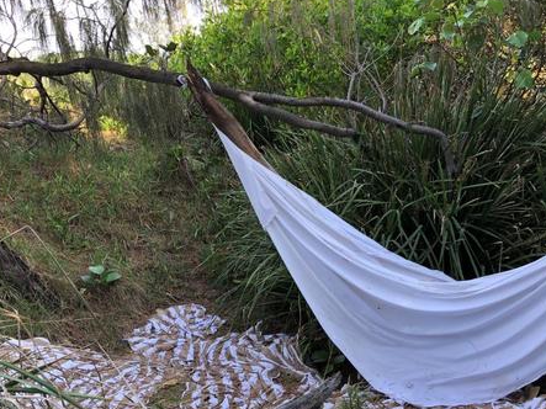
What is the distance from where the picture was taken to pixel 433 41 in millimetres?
4595

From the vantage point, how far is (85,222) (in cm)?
528

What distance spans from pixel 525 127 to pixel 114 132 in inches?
177

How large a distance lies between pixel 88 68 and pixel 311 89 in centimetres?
242

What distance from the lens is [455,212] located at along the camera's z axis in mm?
3403

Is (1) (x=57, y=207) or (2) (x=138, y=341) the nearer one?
(2) (x=138, y=341)

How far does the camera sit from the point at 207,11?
14.4ft

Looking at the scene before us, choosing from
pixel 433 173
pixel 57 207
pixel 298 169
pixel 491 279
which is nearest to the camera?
pixel 491 279

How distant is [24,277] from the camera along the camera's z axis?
4079 millimetres

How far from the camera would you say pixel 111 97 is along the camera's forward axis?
433 centimetres

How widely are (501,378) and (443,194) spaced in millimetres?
1016

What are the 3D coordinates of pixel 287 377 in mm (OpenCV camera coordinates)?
(78, 908, 3422)

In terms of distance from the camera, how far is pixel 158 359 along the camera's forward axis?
3805mm

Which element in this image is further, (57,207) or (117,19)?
(57,207)

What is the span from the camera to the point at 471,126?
360 cm

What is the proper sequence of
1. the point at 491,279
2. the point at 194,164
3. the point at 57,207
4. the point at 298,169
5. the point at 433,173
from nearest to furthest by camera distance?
the point at 491,279
the point at 433,173
the point at 298,169
the point at 57,207
the point at 194,164

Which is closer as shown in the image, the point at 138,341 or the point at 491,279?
the point at 491,279

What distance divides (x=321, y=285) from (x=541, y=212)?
4.30ft

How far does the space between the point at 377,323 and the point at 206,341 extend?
4.47ft

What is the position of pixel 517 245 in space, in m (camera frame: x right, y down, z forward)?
(1.27, 0.22, 3.38)

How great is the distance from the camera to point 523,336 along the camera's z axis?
280cm

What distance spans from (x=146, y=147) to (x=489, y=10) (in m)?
3.74

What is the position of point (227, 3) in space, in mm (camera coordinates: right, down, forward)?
(-302, -1337, 4365)
